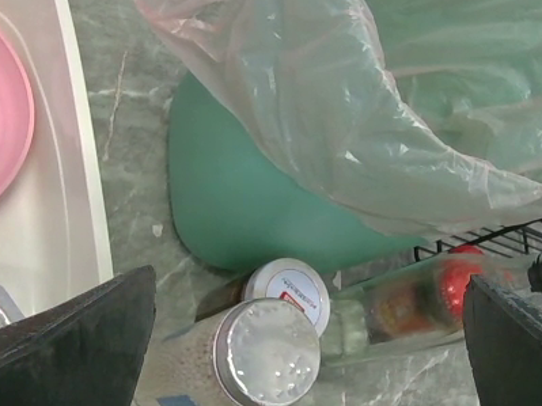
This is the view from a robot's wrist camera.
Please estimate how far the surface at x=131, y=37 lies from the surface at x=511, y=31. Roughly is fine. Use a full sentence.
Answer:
Between the surface at x=131, y=37 and the surface at x=511, y=31, the distance is 31 cm.
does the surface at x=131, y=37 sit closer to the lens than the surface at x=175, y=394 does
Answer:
nope
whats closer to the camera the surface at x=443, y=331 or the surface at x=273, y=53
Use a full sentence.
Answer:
Of the surface at x=443, y=331 and the surface at x=273, y=53, nearest the camera position is the surface at x=273, y=53.
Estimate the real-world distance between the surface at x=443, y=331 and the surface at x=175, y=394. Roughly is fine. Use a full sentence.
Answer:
The estimated distance from the surface at x=175, y=394 to the surface at x=443, y=331 is 20 cm.
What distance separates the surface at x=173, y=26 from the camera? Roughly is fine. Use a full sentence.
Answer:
The camera sees the surface at x=173, y=26 at a depth of 30 cm.
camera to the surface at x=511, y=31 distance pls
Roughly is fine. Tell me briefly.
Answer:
The depth of the surface at x=511, y=31 is 38 cm.
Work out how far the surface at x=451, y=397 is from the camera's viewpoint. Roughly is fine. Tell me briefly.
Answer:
The surface at x=451, y=397 is at a depth of 53 cm.
